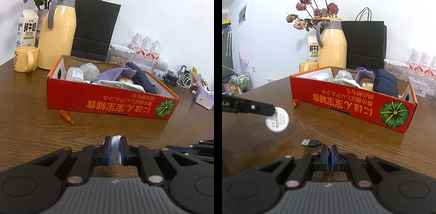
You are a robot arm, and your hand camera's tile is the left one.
- how far away is the wood-grain table near (16, 126) from the camera in this shot
I need it in centimetres. Just the number.
= 21.1
- What's the distance from my viewpoint to pixel (69, 96)? I need it in centimetres. Just the number.
= 27.2
- Check whether the distance from the camera to the orange scrap near (66, 116) is below 40 cm.
= Yes.
- Estimate the depth separation of pixel (182, 38) relative to the red cardboard box near (109, 103). I need it in centimetres. Just the number.
= 43.2
- If I drew a straight line from pixel (1, 107) to the orange scrap near (66, 116), how long would it be? I need it in centimetres. Just the number.
= 15.6
- How far does the camera sit from pixel (57, 85)? I need it in centimetres. Just the number.
= 25.4
- Find the depth of pixel (195, 59). I need it in centimetres. Just the number.
= 83.0
